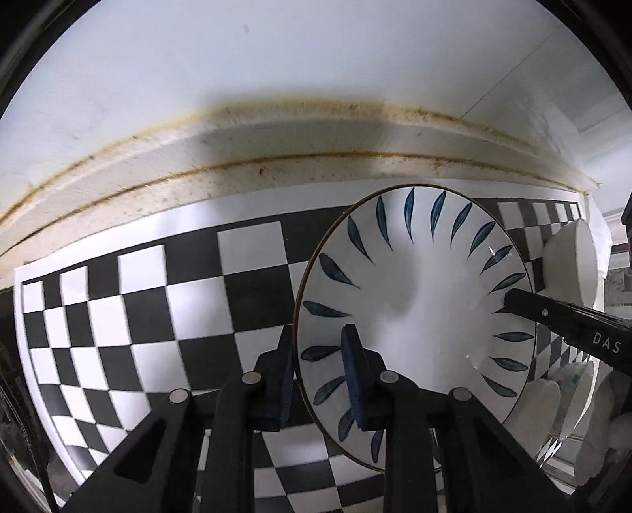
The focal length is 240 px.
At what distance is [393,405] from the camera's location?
66mm

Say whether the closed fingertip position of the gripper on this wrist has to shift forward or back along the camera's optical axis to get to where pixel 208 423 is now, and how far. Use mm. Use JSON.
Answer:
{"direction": "back", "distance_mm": 68}

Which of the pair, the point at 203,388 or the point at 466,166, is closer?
the point at 203,388

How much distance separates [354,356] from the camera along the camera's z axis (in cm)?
9.2

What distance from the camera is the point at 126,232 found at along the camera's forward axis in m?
0.15

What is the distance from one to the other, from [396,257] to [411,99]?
110mm

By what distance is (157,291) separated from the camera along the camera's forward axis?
0.487ft

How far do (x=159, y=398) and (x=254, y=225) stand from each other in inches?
6.14

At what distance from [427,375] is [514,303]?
0.09 metres

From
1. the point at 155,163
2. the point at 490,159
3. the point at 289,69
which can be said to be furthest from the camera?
the point at 490,159

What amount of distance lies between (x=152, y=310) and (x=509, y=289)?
277mm

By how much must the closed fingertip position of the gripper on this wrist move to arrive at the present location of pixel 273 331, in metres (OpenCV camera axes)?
(-0.030, 0.008, 0.028)

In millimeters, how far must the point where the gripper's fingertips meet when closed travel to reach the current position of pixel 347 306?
23

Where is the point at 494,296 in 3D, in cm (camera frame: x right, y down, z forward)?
(14.2, 2.3, 15.5)

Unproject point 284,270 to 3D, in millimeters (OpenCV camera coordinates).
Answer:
(-22, 2, 164)

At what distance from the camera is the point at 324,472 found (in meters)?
0.15

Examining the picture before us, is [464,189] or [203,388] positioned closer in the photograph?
[203,388]

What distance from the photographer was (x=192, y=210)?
158mm

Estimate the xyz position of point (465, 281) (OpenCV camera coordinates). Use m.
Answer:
(0.113, 0.010, 0.159)

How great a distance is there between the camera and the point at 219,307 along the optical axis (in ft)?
0.51

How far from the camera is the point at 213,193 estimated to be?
16.1 cm

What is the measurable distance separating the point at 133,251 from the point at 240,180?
10.2 cm

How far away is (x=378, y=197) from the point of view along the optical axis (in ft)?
0.46

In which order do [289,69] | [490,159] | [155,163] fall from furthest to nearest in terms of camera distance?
[490,159] > [155,163] > [289,69]

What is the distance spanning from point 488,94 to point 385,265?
15.0 centimetres

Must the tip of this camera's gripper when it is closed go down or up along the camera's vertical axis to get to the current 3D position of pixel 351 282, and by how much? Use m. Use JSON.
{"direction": "up", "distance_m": 0.026}
